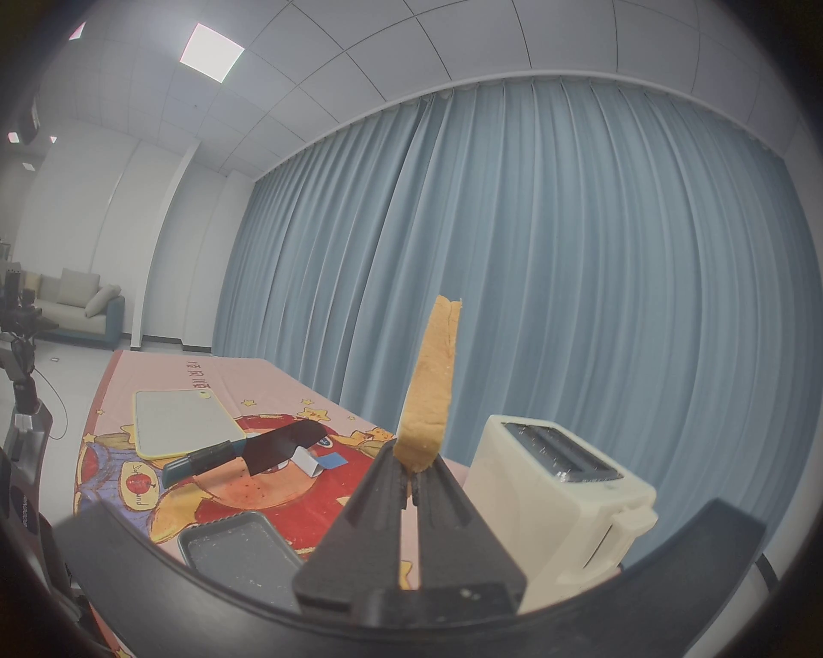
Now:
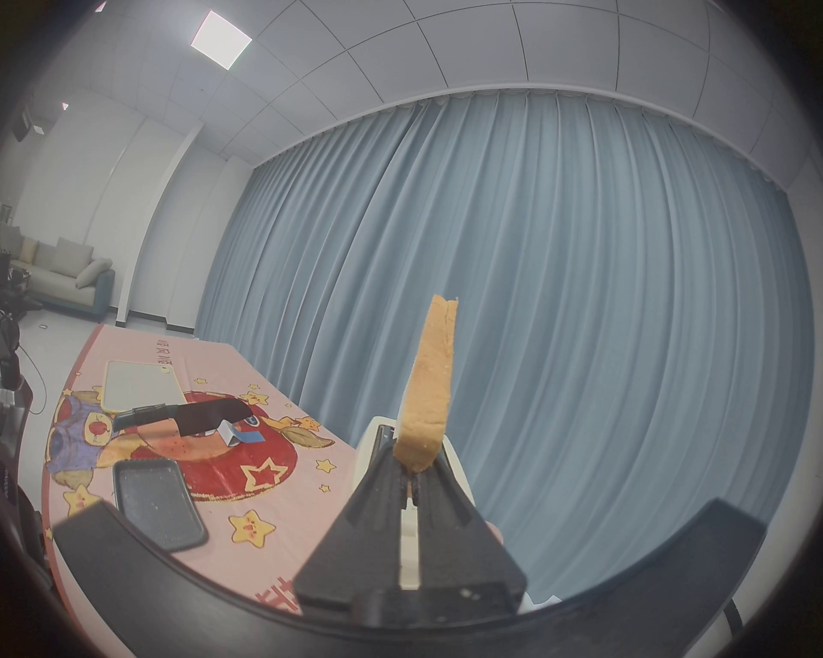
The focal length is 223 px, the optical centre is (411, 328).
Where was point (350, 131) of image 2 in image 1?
[354, 133]
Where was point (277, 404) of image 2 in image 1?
[340, 418]
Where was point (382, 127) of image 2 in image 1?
[389, 126]
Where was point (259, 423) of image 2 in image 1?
[332, 443]
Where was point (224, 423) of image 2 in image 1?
[300, 451]
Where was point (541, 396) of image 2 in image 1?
[591, 379]
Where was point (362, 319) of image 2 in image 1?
[399, 321]
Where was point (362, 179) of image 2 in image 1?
[377, 179]
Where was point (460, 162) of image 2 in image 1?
[478, 154]
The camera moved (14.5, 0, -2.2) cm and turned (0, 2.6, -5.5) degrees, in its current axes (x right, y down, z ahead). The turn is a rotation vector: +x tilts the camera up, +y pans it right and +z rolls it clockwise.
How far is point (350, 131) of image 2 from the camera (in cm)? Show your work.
Same point in image 1: (354, 133)
Lens distortion: too large to triangulate
Depth by eye ~ 160.3 cm
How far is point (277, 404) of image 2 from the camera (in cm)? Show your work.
Same point in image 1: (340, 418)
Lens distortion: too large to triangulate
Depth by eye ~ 54.5 cm
